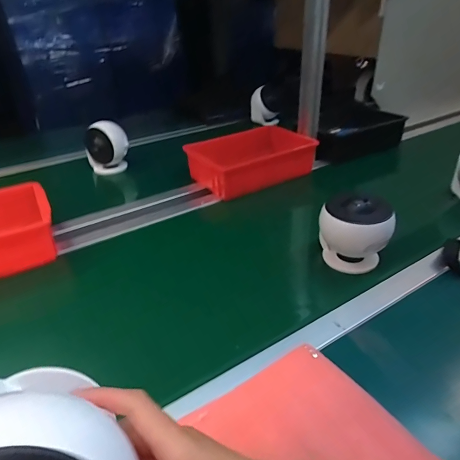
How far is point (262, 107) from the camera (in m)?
1.365
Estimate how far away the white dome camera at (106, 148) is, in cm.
104.4
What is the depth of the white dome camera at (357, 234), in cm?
58.8
